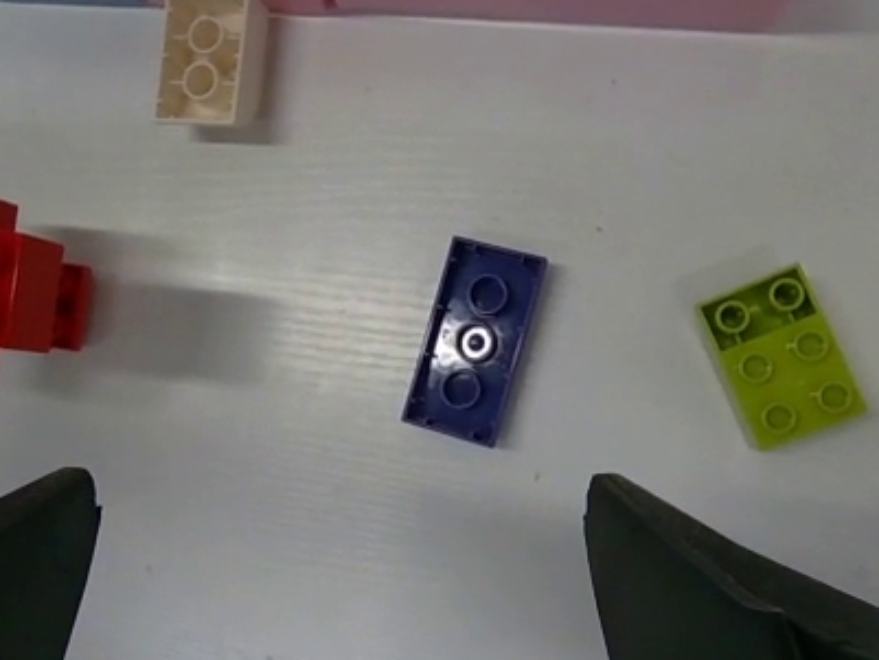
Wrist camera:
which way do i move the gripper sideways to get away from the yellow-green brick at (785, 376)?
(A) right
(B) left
(B) left
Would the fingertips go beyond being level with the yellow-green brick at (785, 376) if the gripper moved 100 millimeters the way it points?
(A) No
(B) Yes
(B) Yes
